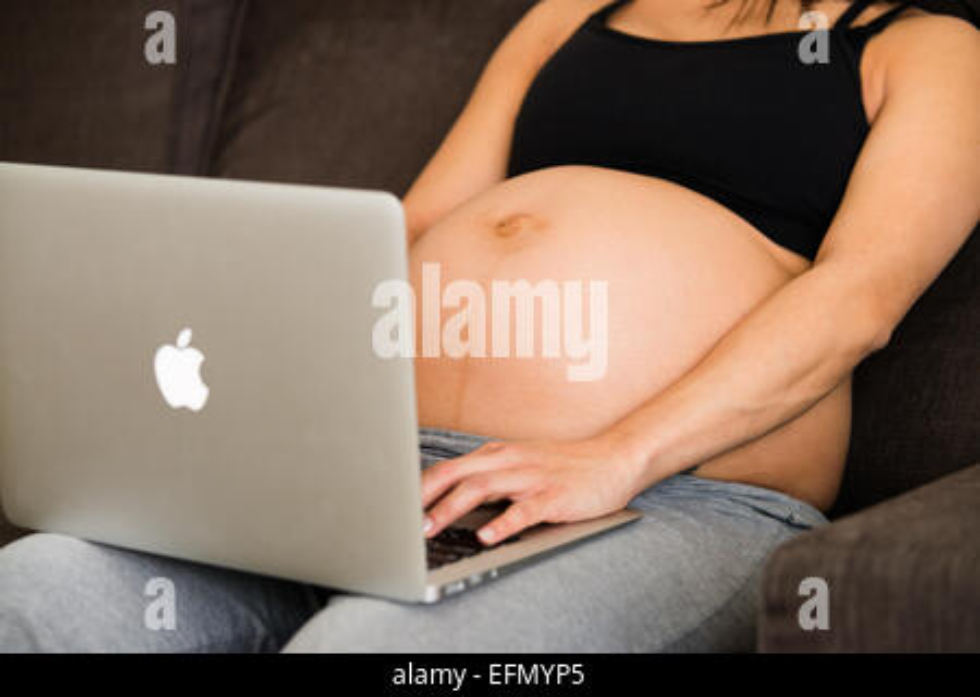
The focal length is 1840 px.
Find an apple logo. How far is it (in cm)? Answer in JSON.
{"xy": [181, 375], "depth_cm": 110.6}
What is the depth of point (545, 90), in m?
1.571
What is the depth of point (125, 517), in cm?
118.4
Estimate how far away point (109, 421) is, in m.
1.148
